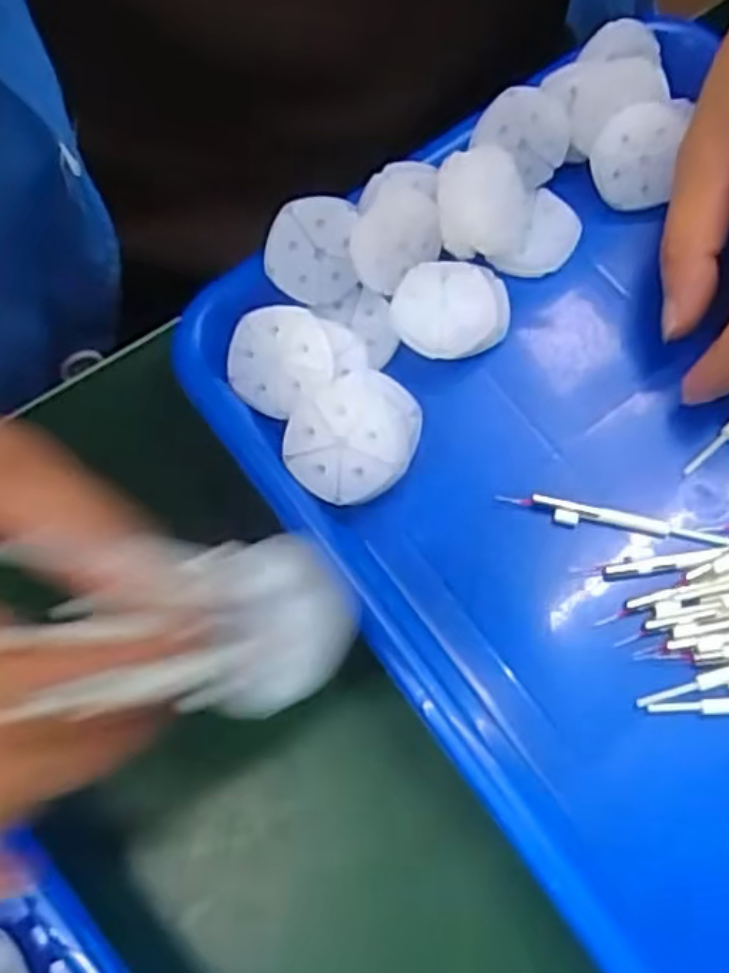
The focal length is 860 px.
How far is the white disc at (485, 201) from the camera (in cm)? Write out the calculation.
Endpoints: (490, 144), (490, 260)
Actual size ≈ 4.2 cm
Size in pixels = 260 - 144 = 116 px
Depth = focal length × actual size / size in pixels = 860 × 4.2 / 116 = 31.1 cm
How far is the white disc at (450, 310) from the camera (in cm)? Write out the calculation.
Endpoints: (389, 310), (510, 310)
Actual size ≈ 4.4 cm
Size in pixels = 510 - 389 = 121 px
Depth = focal length × actual size / size in pixels = 860 × 4.4 / 121 = 31.3 cm
